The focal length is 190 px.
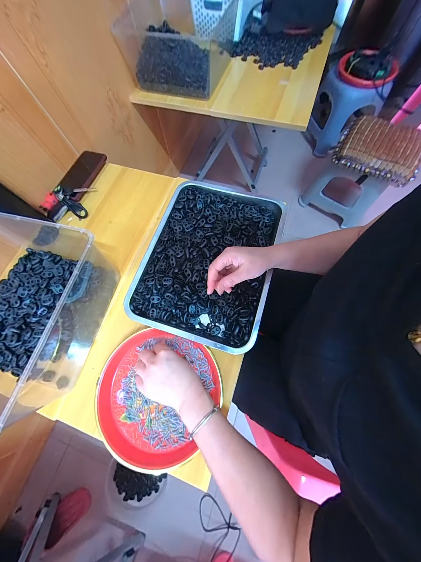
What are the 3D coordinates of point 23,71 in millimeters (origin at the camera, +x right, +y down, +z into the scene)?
(-439, -491, 450)

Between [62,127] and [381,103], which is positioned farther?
[381,103]

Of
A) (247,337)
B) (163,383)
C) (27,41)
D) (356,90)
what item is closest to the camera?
(163,383)

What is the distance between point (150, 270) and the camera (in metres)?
0.411

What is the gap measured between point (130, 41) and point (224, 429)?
1314mm

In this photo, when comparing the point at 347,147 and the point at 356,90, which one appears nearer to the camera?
the point at 347,147

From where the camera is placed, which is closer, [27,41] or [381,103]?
[27,41]

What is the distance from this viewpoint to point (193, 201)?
0.463 m

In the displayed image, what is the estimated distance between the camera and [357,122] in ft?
3.909

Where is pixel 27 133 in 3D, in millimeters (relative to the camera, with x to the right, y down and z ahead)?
(-459, -369, 480)

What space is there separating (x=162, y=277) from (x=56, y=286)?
0.753 feet

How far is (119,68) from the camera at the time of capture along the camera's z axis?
2.241 ft

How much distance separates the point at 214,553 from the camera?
2.161 ft

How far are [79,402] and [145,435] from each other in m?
0.151

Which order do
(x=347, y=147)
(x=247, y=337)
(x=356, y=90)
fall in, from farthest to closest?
(x=356, y=90)
(x=347, y=147)
(x=247, y=337)

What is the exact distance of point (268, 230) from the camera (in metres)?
0.447

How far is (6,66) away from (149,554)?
4.840 feet

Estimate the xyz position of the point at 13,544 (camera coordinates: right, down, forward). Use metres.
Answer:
(-0.751, 1.004, 0.732)

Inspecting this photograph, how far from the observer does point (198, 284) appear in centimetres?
38.5

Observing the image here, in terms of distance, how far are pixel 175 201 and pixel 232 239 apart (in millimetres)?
177

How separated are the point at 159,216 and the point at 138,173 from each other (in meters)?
0.173

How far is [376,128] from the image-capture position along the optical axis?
1149mm

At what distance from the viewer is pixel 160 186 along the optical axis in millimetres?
536
